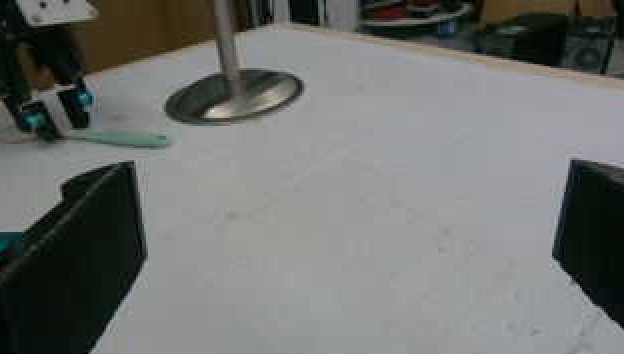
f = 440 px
What distance separates point [253, 271] from the camera?
=> 9.1 inches.
nearer the camera? point [521, 327] or the spatula at pixel [119, 137]
=> Point [521, 327].
Estimate how far from the lens the stand at pixel [235, 95] is.
=> 17.4 inches.
